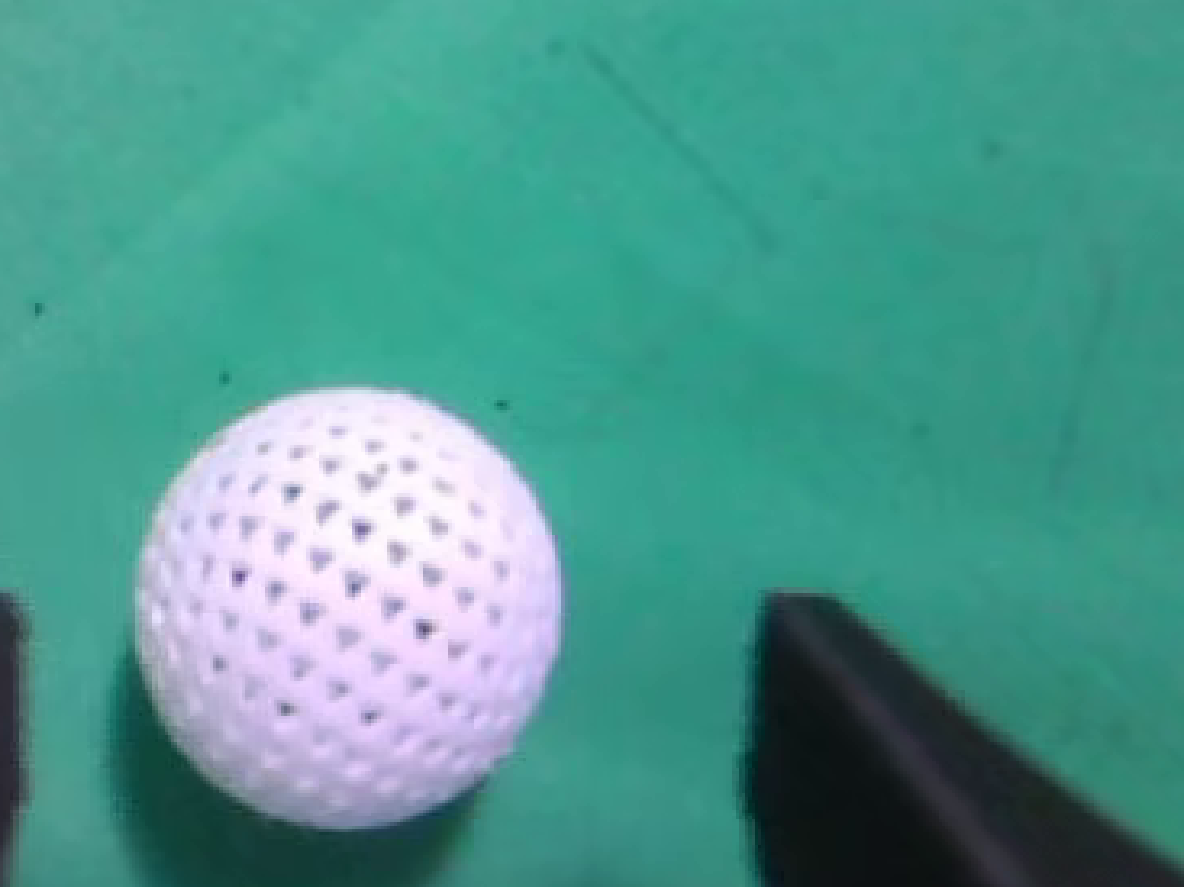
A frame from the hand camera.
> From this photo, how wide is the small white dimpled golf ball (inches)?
1.5
